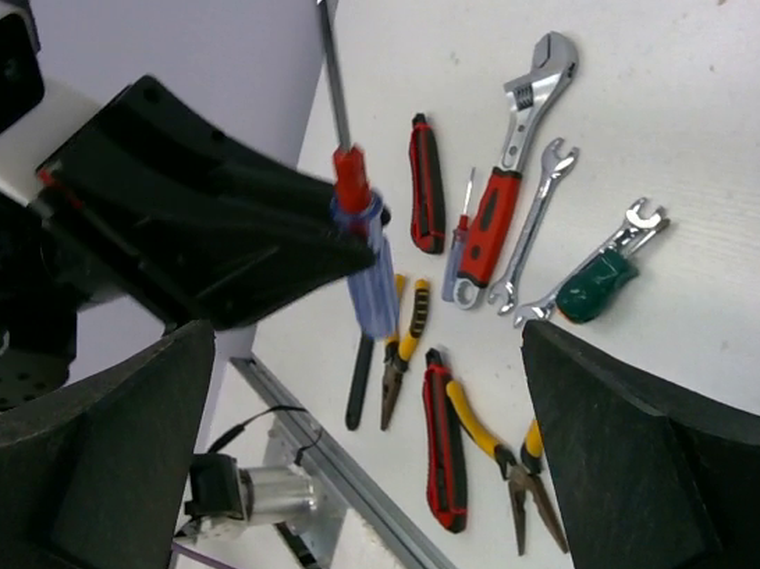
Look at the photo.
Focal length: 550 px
Operator: what depth is the red-handled wrench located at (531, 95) at
Report lengths in centimeters. Just the number.
Robot: 47.3
Operator: teleop check: sideways distance from claw to the red-handled wrench (centimeters)? Just the number. Positive means right.
Robot: 14.2
